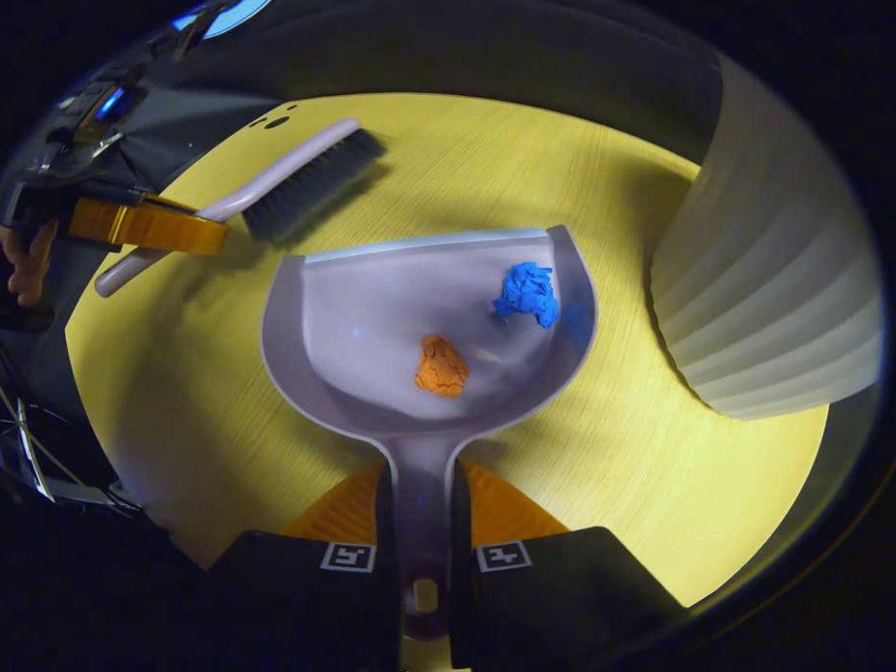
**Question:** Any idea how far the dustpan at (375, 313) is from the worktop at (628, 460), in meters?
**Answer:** 0.186

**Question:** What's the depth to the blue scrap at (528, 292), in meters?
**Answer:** 0.171

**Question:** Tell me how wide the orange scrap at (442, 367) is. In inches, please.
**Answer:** 1.1

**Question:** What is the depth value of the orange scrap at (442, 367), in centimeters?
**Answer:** 17.1

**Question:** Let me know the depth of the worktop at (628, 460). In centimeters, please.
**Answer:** 13.7

